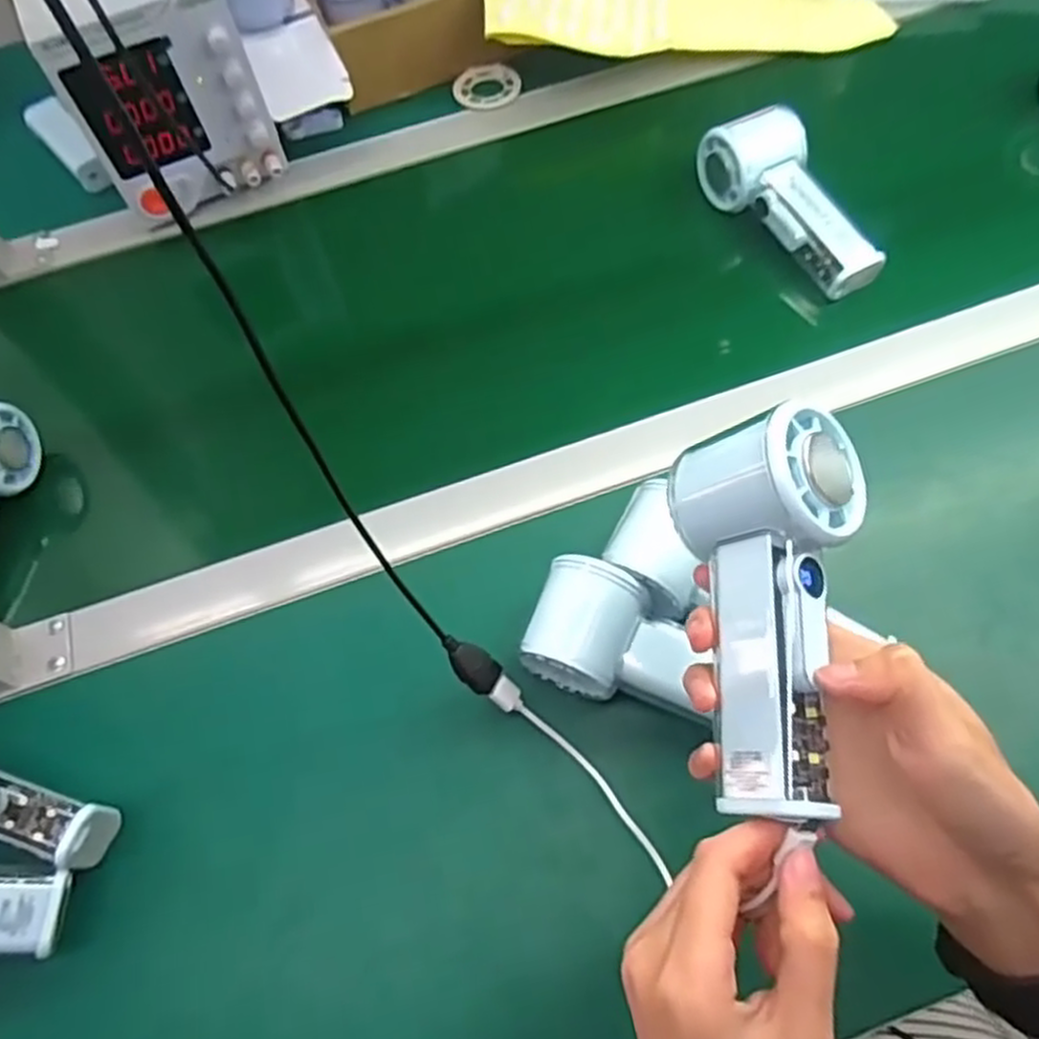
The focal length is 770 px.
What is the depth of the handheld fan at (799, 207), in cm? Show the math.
Endpoints: (729, 121), (841, 299)
True size ≈ 14.9 cm
Apparent size = sqrt((841 - 729)^2 + (299 - 121)^2) = 210 px
Distance from the camera = focal length * true size / apparent size = 770 * 14.9 / 210 = 54.6 cm
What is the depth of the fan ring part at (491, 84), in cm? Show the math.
Endpoints: (452, 92), (521, 81)
True size ≈ 6.0 cm
Apparent size = sqrt((521 - 452)^2 + (92 - 81)^2) = 70 px
Distance from the camera = focal length * true size / apparent size = 770 * 6.0 / 70 = 66.0 cm
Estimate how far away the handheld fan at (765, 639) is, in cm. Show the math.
Endpoints: (785, 403), (785, 824)
True size ≈ 16.3 cm
Apparent size = 824 - 403 = 421 px
Distance from the camera = focal length * true size / apparent size = 770 * 16.3 / 421 = 29.8 cm
